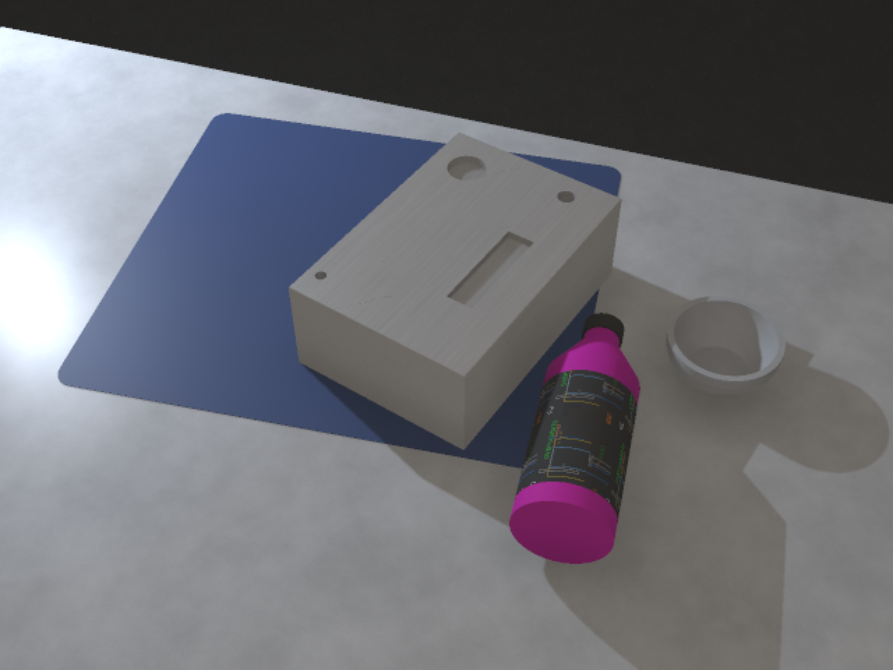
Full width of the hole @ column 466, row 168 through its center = 3 cm
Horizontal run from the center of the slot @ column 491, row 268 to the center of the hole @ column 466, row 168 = 12 cm
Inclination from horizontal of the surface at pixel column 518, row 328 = 89 degrees
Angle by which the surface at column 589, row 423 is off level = 8 degrees
